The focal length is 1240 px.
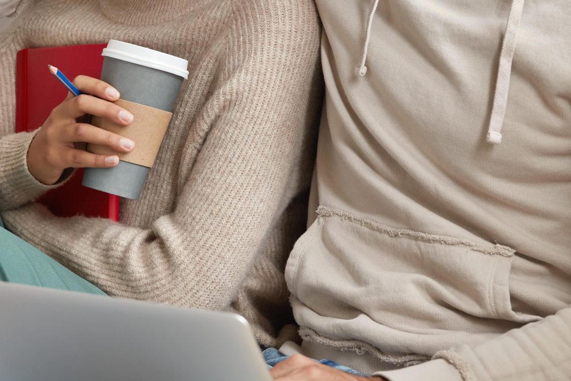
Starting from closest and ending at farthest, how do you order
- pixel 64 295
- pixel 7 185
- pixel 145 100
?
pixel 64 295
pixel 145 100
pixel 7 185

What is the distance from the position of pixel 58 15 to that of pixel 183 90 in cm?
24

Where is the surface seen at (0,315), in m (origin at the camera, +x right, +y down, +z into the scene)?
(-0.23, 0.10, 0.99)

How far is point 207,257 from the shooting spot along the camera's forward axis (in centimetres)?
137

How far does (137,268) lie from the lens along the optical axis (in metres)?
1.38

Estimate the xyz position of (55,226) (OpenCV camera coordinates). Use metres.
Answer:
(-0.28, 0.04, 1.50)

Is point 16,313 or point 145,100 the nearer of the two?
point 16,313

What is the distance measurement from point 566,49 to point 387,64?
0.66ft

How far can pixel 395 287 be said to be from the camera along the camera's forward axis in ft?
4.45

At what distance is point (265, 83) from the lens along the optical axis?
1.43 metres

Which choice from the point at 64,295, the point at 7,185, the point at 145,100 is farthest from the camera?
the point at 7,185

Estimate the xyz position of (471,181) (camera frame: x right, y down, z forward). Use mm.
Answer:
(198, -10, 1365)

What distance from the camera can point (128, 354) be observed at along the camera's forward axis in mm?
943

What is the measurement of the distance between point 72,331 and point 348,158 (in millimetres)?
551

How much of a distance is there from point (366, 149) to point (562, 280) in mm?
255

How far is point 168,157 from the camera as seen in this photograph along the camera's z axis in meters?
1.51

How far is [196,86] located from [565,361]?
0.54 m

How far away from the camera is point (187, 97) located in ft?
4.93

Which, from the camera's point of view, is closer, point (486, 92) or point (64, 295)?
point (64, 295)

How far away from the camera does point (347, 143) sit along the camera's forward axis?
4.76ft

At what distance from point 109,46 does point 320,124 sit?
37 centimetres

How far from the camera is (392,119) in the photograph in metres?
1.42
